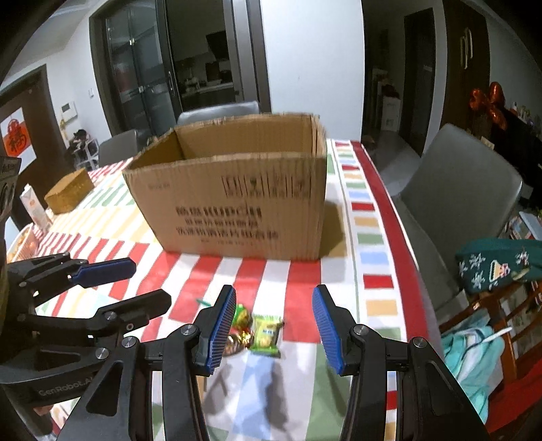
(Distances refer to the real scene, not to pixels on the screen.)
What is the Euclidean distance between the spot at pixel (265, 197) and the spot at pixel (248, 281)? Answer in a sentence.
The Euclidean distance from the spot at pixel (265, 197) to the spot at pixel (248, 281) measures 11.5cm.
Distance from camera: which is greater, the spot at pixel (230, 229) or the spot at pixel (280, 101)? Answer in a sentence.
Checking the spot at pixel (230, 229) against the spot at pixel (280, 101), the farther from the camera turns out to be the spot at pixel (280, 101).
Estimate depth: the spot at pixel (126, 207). Answer in a sentence.
The depth of the spot at pixel (126, 207) is 41.7cm.
I want to know how far the spot at pixel (341, 64) is from the camera. Answer in a sentence.
In camera coordinates, the spot at pixel (341, 64) has a depth of 88.9cm.
